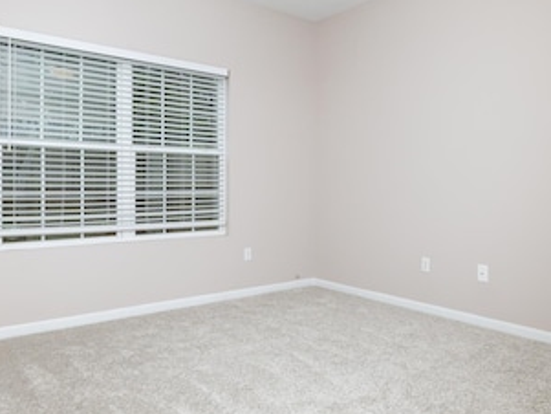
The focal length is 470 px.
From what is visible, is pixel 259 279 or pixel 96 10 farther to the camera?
pixel 259 279

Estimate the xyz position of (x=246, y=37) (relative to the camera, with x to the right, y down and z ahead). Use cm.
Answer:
(-26, -160, 434)

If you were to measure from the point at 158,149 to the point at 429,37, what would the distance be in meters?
2.42

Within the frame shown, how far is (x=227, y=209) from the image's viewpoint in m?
4.30

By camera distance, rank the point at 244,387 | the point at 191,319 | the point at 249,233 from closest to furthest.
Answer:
the point at 244,387
the point at 191,319
the point at 249,233

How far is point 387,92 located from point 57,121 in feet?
8.79

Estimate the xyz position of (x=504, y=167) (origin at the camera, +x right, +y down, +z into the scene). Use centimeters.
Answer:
(164, -29, 324)

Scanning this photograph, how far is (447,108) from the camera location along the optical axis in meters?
3.59

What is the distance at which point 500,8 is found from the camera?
3198 millimetres

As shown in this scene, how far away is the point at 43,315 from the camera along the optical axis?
3.41 meters

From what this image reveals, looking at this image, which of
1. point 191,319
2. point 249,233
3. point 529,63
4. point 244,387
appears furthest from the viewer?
point 249,233

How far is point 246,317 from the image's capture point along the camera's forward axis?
3.70m

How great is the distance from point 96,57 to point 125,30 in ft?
1.06

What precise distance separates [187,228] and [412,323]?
2.02 meters

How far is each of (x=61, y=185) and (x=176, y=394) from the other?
189cm

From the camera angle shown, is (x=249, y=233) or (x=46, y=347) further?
(x=249, y=233)

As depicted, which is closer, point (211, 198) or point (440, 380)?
point (440, 380)

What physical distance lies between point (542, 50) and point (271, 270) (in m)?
2.94

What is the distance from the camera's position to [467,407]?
2.17 m

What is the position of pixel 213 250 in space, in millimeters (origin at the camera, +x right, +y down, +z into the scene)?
(-540, 373, 4228)

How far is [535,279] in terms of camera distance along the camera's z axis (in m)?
3.09

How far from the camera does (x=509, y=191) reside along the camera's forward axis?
322cm

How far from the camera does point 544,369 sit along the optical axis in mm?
2604
